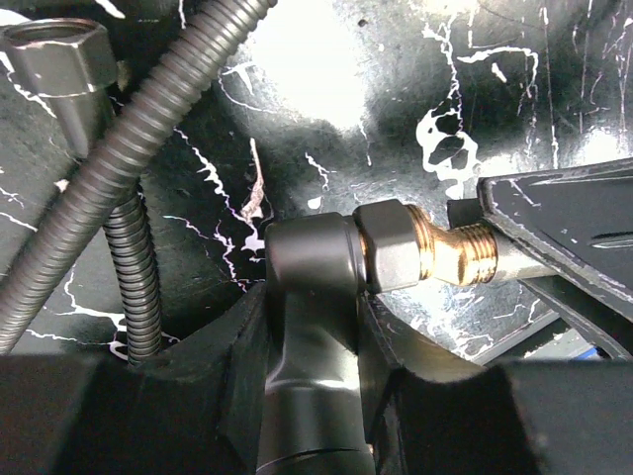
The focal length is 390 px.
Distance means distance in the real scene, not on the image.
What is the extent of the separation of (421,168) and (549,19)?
0.239 ft

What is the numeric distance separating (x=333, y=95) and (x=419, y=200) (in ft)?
0.22

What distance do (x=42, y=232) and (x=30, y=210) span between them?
13 mm

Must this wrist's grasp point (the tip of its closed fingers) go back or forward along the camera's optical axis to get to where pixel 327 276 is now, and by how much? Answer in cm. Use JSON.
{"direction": "back", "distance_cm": 3.3}

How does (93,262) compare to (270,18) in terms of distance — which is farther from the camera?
(93,262)

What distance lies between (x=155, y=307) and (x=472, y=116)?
0.512 feet

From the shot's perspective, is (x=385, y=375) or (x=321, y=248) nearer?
(x=385, y=375)

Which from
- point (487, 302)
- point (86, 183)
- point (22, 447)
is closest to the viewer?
point (22, 447)

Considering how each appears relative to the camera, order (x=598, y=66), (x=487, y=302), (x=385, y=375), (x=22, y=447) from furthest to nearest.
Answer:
1. (x=487, y=302)
2. (x=598, y=66)
3. (x=385, y=375)
4. (x=22, y=447)

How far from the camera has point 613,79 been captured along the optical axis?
0.572 feet

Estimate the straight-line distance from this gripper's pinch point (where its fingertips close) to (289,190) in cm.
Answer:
4.1

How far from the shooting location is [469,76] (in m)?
0.15

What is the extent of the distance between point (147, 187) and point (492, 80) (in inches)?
5.53

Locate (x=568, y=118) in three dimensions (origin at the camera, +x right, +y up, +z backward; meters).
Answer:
(0.118, 0.058, -0.179)

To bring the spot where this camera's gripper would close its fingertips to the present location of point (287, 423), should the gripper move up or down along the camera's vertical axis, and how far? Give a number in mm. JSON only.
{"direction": "down", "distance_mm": 39}

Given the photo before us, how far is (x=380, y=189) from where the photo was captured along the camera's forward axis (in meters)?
0.17

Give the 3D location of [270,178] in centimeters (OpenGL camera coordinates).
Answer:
(-1.8, 2.4, -15.0)

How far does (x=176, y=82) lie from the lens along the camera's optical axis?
0.11 meters

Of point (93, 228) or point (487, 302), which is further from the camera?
point (487, 302)

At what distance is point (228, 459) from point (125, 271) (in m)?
0.10

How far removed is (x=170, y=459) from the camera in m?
0.05

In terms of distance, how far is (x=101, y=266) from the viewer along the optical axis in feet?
0.49

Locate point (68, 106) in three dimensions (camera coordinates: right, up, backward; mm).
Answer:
(-68, 37, -104)

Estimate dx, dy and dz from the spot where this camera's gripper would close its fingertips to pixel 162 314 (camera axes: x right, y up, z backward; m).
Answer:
(-0.068, -0.013, -0.023)

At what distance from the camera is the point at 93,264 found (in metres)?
0.15

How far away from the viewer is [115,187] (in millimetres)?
116

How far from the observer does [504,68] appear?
0.505ft
